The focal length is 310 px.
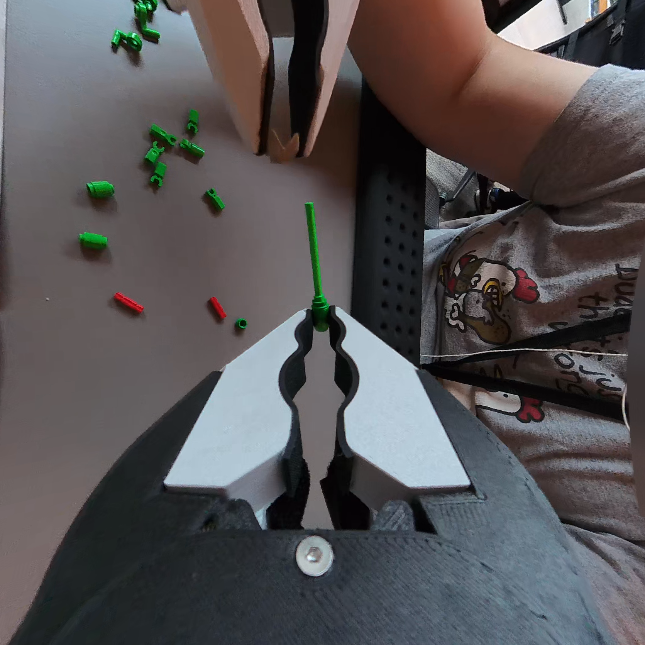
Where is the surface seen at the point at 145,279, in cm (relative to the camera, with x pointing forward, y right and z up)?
(18.7, -10.6, 2.6)

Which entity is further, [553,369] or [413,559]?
[553,369]

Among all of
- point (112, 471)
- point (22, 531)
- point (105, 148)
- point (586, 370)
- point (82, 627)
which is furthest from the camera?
point (586, 370)

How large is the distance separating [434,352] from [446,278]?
0.093 m

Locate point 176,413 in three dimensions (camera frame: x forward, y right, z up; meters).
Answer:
(0.080, -0.038, -0.024)

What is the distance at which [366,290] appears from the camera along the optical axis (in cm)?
29.5

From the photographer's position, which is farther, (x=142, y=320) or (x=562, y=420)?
(x=562, y=420)

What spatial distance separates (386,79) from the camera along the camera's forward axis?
0.290m

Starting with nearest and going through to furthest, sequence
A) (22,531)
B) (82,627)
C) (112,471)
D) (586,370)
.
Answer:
(82,627) < (112,471) < (22,531) < (586,370)

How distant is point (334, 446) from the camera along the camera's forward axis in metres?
0.277

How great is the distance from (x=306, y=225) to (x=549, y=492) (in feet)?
1.094

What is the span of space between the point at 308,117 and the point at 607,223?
0.293 metres

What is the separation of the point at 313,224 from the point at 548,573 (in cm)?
12.1

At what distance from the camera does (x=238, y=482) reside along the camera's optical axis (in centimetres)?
6.3

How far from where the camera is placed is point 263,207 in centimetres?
24.4

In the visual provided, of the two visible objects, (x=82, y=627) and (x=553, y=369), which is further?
(x=553, y=369)

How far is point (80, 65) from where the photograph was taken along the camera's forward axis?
174mm

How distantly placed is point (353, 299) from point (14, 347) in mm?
236

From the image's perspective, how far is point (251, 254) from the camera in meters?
0.235

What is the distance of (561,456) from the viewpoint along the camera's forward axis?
0.916ft

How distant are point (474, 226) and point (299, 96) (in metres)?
0.355

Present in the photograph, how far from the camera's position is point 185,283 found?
0.202m

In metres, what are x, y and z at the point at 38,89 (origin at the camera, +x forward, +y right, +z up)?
(0.162, -0.141, 0.115)
